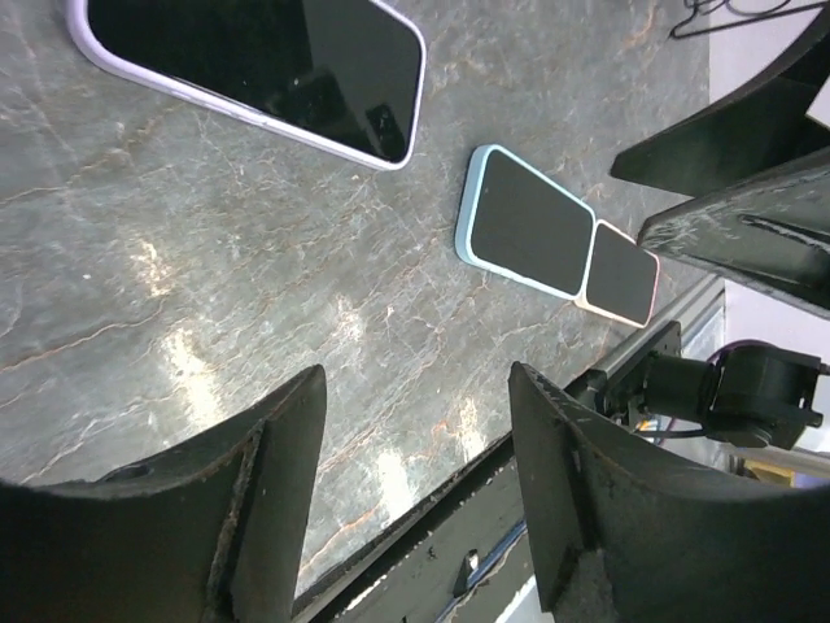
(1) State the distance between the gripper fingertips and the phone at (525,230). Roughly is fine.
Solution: My estimate: 22 cm.
